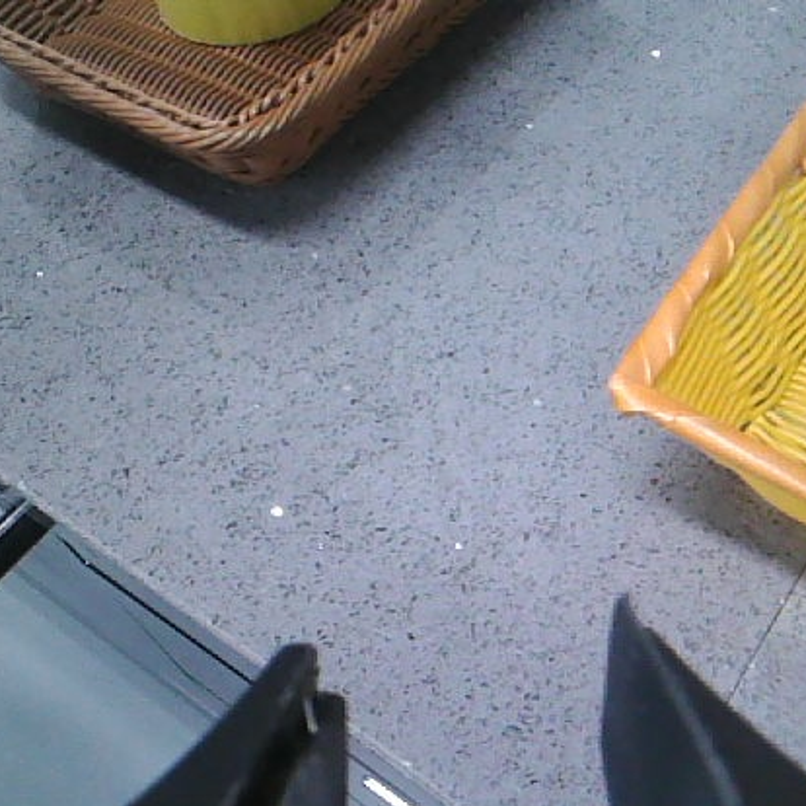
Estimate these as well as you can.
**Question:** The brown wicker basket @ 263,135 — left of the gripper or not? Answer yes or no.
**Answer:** Yes

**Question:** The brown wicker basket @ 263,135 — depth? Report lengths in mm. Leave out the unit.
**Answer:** 401

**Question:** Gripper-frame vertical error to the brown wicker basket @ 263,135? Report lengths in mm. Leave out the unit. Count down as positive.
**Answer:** -51

